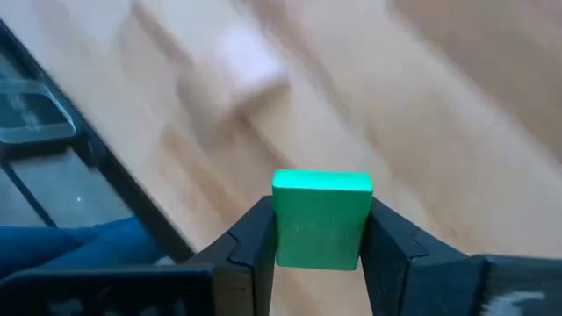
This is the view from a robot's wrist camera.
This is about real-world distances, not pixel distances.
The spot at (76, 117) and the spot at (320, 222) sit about 20.4 centimetres from each other.
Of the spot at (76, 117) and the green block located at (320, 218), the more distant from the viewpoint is the spot at (76, 117).
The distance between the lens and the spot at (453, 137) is 13.0 centimetres.
